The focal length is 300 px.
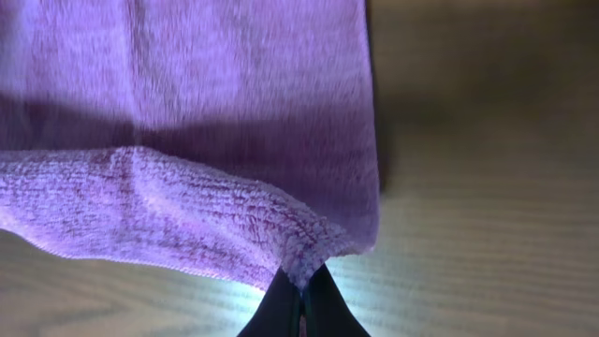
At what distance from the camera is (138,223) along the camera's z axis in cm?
16.2

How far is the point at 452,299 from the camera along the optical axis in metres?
0.16

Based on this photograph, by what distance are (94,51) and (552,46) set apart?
0.832ft

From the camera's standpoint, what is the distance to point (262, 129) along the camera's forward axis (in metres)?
0.17

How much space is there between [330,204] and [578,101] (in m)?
0.12

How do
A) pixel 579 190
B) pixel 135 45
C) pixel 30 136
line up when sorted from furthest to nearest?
pixel 30 136 > pixel 135 45 > pixel 579 190

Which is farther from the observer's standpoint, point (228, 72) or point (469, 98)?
point (228, 72)

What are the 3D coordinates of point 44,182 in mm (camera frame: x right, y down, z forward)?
(-138, 8, 164)

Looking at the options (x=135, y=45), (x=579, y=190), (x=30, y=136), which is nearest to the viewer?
(x=579, y=190)

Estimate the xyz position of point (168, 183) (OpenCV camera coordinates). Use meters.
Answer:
(-0.063, 0.008, 0.150)

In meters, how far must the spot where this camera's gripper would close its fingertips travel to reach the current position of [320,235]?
0.01

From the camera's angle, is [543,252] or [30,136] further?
[30,136]

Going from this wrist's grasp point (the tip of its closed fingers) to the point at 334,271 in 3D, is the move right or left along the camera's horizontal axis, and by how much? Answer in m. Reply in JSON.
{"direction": "right", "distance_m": 0.022}

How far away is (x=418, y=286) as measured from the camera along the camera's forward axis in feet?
0.53

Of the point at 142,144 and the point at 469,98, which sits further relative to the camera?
the point at 142,144

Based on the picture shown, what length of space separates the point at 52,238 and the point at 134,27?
0.13m

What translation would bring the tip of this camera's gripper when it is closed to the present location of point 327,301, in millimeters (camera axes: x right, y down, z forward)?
(7, -6, -31)

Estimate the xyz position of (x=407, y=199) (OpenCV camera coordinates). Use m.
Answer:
(0.058, 0.017, 0.158)

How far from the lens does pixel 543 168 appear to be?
0.14 meters

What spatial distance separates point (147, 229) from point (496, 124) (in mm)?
184

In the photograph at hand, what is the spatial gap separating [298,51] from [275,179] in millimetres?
70

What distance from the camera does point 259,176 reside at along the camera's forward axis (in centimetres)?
17.3

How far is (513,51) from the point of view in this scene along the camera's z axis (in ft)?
0.46

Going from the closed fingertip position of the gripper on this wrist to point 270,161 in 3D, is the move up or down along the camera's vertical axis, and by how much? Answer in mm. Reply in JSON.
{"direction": "up", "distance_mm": 38}

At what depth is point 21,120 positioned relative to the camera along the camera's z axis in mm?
215

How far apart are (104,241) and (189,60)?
0.375 feet

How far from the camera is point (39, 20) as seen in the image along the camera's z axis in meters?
0.20
